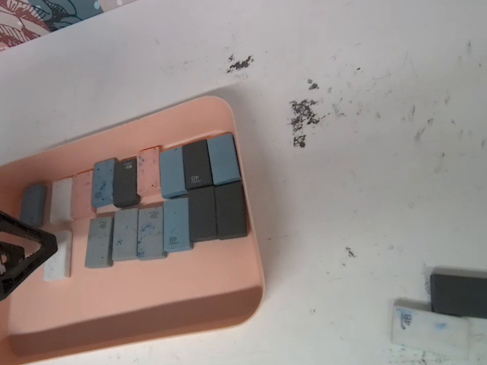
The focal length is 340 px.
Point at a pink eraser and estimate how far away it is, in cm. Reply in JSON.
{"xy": [149, 171], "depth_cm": 33.6}
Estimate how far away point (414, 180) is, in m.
0.273
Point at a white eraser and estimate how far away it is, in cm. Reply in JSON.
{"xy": [430, 332], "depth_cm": 23.1}
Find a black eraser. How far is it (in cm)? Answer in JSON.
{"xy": [464, 296], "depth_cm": 23.2}
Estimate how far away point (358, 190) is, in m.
0.283
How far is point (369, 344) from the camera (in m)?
0.247
